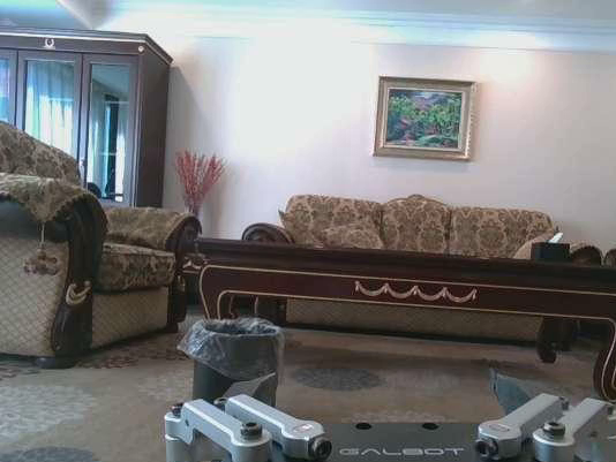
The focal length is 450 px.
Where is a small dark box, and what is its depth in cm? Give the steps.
Location: (542, 250)
Edge pixels: (531, 251), (569, 253)
Apparent size = √((569 - 531)² + (253 - 251)²) = 38 px
Real size ≈ 14.3 cm
Distance = focal length × real size / apparent size = 450 × 14.3 / 38 = 169.3 cm
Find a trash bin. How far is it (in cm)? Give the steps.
Location: (234, 351)
Edge pixels: (190, 357), (281, 362)
Apparent size = √((281 - 190)² + (362 - 357)²) = 91 px
Real size ≈ 21.7 cm
Distance = focal length × real size / apparent size = 450 × 21.7 / 91 = 107.3 cm
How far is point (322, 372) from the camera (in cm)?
184.2
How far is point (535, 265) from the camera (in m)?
1.611
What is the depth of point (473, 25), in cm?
365.4
